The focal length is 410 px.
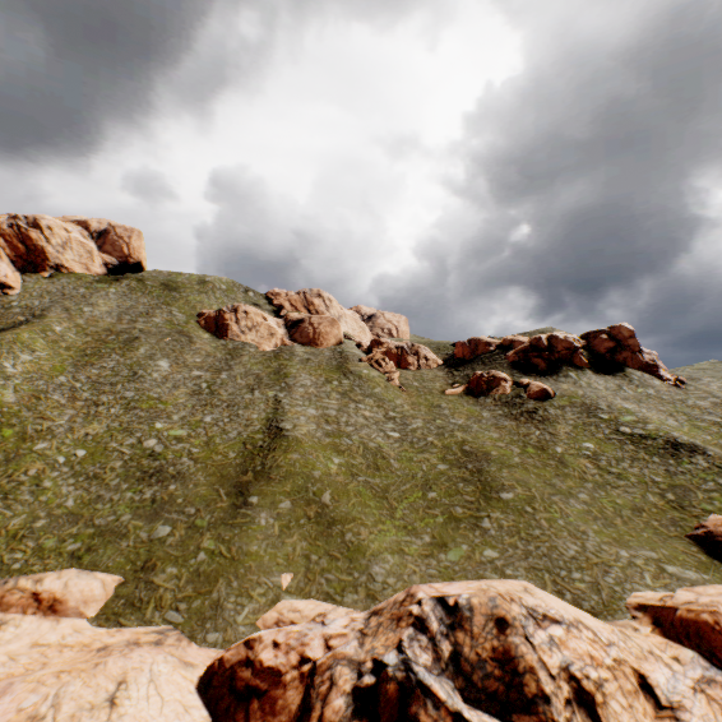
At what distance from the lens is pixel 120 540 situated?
97.8 feet

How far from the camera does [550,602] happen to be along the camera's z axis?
17.9m

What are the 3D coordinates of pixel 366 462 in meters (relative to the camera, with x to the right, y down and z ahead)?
(0.65, 9.82, 39.76)

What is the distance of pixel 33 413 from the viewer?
42068 mm

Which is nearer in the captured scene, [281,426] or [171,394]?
[281,426]

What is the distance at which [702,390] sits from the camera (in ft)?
180

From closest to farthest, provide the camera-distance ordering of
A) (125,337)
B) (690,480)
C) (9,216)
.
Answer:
1. (690,480)
2. (125,337)
3. (9,216)

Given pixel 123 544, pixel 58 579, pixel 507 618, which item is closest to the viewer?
pixel 507 618

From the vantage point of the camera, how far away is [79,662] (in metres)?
18.2

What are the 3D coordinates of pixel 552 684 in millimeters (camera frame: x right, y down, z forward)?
(6967, 11681, 14752)

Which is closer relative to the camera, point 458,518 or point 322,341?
point 458,518

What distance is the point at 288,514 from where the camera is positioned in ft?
105

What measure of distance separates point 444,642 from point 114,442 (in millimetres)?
36827

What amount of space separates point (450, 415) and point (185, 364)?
37061 mm

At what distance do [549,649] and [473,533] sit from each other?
1448cm

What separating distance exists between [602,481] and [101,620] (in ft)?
128

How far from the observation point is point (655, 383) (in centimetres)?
5651

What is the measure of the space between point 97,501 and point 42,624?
12.1 metres

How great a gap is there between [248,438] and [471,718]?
32.8 m

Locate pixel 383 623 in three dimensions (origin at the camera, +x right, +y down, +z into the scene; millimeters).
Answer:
(1006, 11278, 17821)

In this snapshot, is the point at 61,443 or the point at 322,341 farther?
the point at 322,341

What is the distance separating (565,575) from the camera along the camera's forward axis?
25764 millimetres

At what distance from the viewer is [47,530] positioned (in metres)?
30.6
